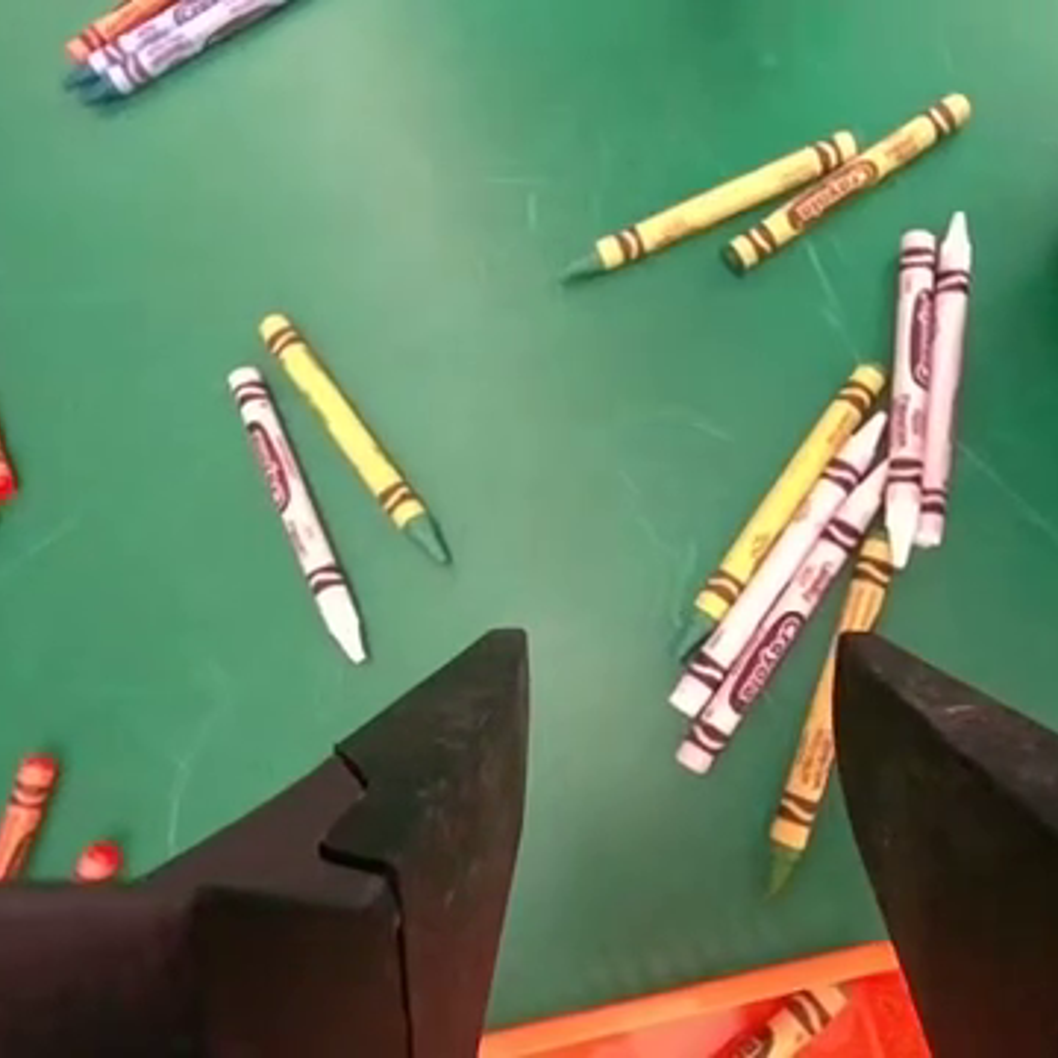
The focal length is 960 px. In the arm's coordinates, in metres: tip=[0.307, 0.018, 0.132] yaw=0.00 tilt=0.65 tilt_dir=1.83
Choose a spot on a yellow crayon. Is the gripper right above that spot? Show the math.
Yellow crayon: pixel (894, 151)
Spot straight below the gripper: (762, 740)
Gap right in the picture ≈ 0.044 m
Gap up in the picture ≈ 0.158 m
Picture right, in the arm's axes = (cos(yaw), sin(yaw)) = (cos(0.00), sin(0.00)) = (1.000, 0.000)
Picture up, in the arm's axes = (-sin(yaw), cos(yaw)) = (0.000, 1.000)
Move = gap right × picture right + gap up × picture up = 0.044 × (1.000, 0.000) + 0.158 × (0.000, 1.000) = (0.044, 0.158) m
Goal = tip + move = (0.307, 0.018) + (0.044, 0.158) = (0.351, 0.176) m
Distance to move = √(0.044² + 0.158²) = 0.164 m
Lined up (within 0.02 m)? 0.164 ≥ 0.02, so no
